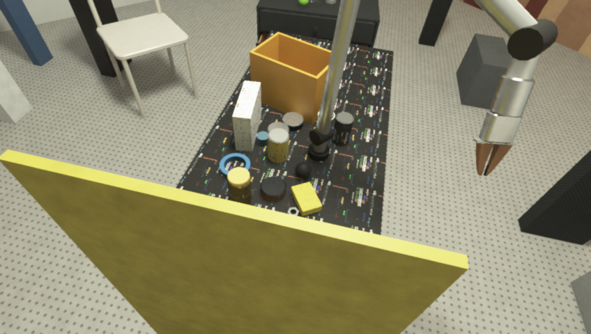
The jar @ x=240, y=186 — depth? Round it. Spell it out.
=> Ninety-eight centimetres.
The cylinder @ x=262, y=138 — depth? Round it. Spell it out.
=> One hundred twenty-three centimetres.
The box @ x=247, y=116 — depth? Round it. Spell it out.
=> One hundred eleven centimetres.
